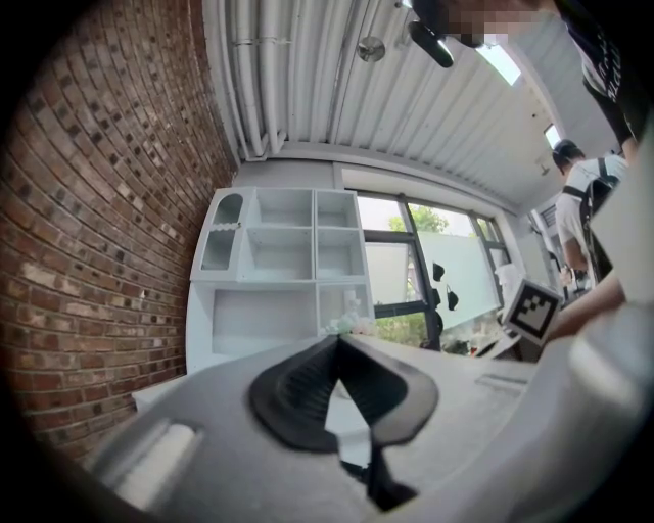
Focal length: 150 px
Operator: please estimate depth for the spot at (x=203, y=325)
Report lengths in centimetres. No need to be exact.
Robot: ~70 centimetres
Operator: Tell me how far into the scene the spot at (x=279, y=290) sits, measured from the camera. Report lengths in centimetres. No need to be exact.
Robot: ~97 centimetres
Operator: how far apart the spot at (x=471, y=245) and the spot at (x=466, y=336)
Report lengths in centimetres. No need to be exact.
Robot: ~136 centimetres
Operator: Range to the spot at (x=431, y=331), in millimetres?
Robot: ~1313 millimetres
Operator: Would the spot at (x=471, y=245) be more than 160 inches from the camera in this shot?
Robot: no
